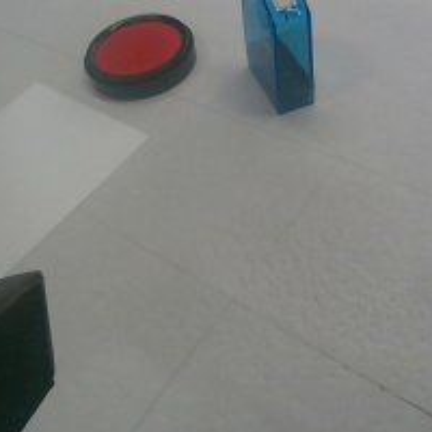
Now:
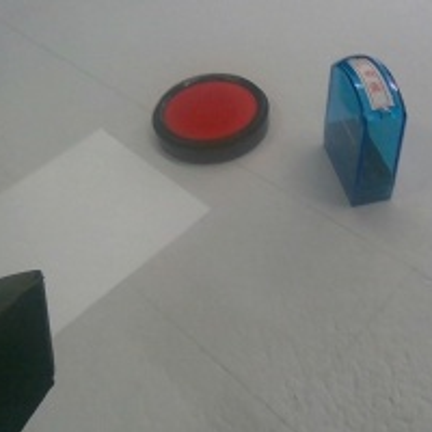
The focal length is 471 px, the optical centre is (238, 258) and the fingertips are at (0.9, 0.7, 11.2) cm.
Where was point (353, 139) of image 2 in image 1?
[268, 49]
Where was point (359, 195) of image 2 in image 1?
[284, 103]
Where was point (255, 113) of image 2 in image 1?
[181, 44]
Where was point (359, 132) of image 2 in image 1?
[271, 38]
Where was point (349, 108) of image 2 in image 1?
[261, 20]
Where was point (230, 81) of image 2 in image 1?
[153, 20]
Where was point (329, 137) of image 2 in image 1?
[251, 56]
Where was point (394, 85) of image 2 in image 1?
out of view
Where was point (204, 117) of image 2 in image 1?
[133, 55]
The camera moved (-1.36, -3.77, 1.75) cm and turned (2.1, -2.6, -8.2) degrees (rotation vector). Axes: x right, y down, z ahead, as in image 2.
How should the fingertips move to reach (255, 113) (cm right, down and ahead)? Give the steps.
In image 1: (181, 44)
Lens distortion: small
With the camera's turn undone = (181, 44) rotated by (-2.1, 2.6, 8.2) degrees = (232, 61)
Shift in y = 61 - 113 = -52 px
Pixels from centre = 61 - 258 = -197 px
Depth = (focal length · move down - pixels from centre · move ahead) / shift = (471 · (-3.77) - (-197) · 1.75) / (-52) = (-1775.67 - (-344.75)) / (-52) = -1430.92 / (-52) = 27.5 cm
Right of the camera = (x - centre x) · depth / focal length = (255 - 238) · 27.5 / 471 = 1.0 cm
Down from the camera = (y - centre y) · depth / focal length = (113 - 258) · 27.5 / 471 = -8.5 cm
From the fingertips = (right, down, depth) - fingertips = (1.0, -8.5, 27.5) - (0.9, 0.7, 11.2) = (0.1, -9.2, 16.3) cm
If I closed now, would that point be between the fingertips? no
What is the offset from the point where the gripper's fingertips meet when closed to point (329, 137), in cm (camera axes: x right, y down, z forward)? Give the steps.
In image 1: (251, 56)
Lens distortion: small
With the camera's turn undone = (251, 56) rotated by (-2.1, 2.6, 8.2) degrees = (299, 81)
Shift in y = 81 - 137 = -56 px
Pixels from centre = 81 - 258 = -177 px
Depth = (focal length · move down - pixels from centre · move ahead) / shift = (471 · (-3.77) - (-177) · 1.75) / (-56) = (-1775.67 - (-309.75)) / (-56) = -1465.92 / (-56) = 26.2 cm
Right of the camera = (x - centre x) · depth / focal length = (329 - 238) · 26.2 / 471 = 5.1 cm
Down from the camera = (y - centre y) · depth / focal length = (137 - 258) · 26.2 / 471 = -6.7 cm
From the fingertips = (right, down, depth) - fingertips = (5.1, -6.7, 26.2) - (0.9, 0.7, 11.2) = (4.2, -7.4, 15.0) cm
If I closed now, would that point be between the fingertips? no
